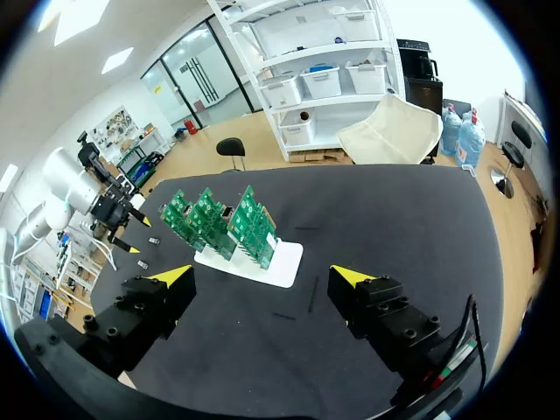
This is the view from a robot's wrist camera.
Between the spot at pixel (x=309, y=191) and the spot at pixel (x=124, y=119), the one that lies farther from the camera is the spot at pixel (x=124, y=119).
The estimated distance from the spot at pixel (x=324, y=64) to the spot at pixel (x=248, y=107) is 2.38 meters.
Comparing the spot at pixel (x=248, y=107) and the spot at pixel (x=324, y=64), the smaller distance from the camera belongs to the spot at pixel (x=324, y=64).
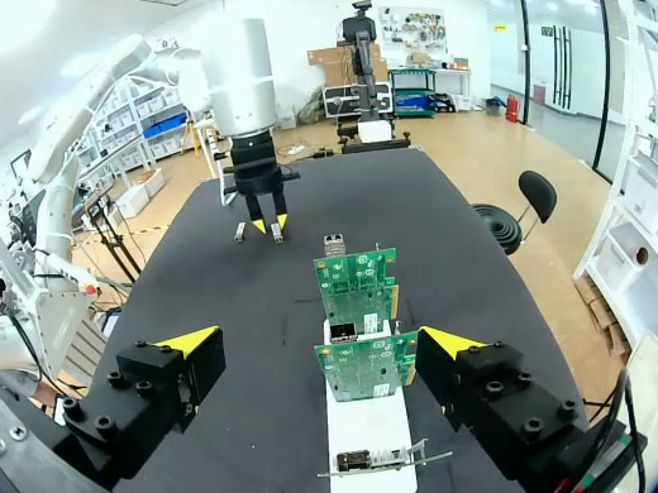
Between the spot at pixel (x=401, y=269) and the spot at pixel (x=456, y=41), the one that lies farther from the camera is the spot at pixel (x=456, y=41).
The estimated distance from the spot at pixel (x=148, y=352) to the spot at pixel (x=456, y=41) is 4.83 meters.
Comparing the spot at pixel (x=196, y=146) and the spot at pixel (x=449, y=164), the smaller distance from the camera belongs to the spot at pixel (x=449, y=164).
